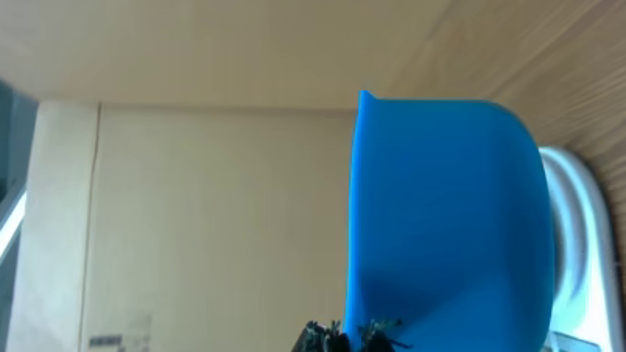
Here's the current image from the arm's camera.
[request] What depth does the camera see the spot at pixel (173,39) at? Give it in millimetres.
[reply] The spot at pixel (173,39) sits about 801 mm away.
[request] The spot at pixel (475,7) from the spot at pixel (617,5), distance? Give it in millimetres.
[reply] It comes to 272 mm.
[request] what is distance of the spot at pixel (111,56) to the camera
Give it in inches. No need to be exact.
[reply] The camera is 34 in from the spot at pixel (111,56).
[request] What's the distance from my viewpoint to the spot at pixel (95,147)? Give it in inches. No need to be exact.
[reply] It's 44 in away.
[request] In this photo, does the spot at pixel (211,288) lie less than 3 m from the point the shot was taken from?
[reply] Yep.
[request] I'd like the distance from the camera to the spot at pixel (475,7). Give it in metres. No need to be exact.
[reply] Maybe 0.61 m.
